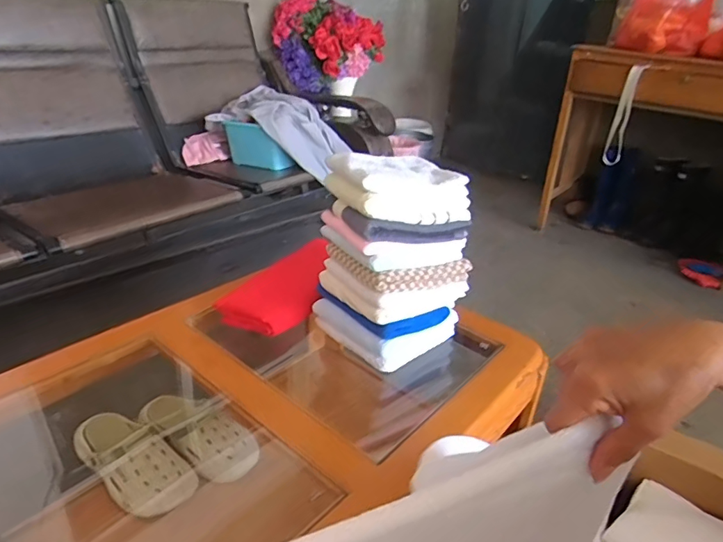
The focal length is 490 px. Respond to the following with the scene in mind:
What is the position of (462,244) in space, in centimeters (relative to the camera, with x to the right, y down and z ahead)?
(16.4, -4.3, 78.3)

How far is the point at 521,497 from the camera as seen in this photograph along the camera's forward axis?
1.104ft

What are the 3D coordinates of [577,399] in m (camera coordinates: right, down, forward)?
(0.145, 0.086, 0.320)

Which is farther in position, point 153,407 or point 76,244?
point 76,244

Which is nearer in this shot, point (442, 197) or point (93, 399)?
point (442, 197)

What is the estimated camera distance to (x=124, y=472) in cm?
89.7

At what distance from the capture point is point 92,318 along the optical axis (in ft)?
5.001

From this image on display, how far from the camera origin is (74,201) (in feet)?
5.034

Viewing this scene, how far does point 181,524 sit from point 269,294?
427mm

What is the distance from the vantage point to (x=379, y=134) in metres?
1.955

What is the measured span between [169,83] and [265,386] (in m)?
1.552

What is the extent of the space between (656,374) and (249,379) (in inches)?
23.58

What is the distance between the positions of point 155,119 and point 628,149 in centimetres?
196.4

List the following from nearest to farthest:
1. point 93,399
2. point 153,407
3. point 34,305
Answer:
1. point 153,407
2. point 34,305
3. point 93,399

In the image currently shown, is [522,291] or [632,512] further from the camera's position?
[522,291]

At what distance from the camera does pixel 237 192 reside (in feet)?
4.910

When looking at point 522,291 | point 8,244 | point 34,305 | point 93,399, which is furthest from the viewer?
point 522,291

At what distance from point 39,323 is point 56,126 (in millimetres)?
613

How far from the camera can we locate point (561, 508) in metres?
0.347

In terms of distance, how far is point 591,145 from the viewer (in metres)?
2.364

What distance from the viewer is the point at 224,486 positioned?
91.6 cm

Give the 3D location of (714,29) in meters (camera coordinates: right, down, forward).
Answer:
(1.569, -1.074, 2.078)

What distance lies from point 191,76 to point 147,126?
310 millimetres
